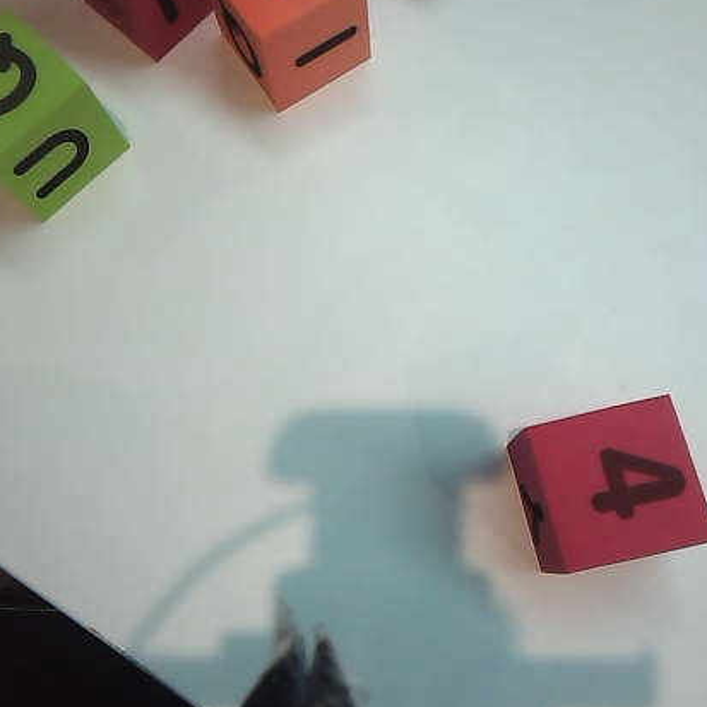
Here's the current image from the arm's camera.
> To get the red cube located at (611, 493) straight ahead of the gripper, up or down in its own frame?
down
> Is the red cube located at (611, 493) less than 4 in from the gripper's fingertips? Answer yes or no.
no
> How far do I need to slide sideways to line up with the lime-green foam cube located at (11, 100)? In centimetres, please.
left: 13.8 cm
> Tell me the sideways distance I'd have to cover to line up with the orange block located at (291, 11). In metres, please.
left: 0.031 m
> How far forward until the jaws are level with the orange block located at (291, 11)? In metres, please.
around 0.268 m
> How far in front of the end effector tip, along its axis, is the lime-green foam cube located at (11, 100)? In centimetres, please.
around 24.2 cm
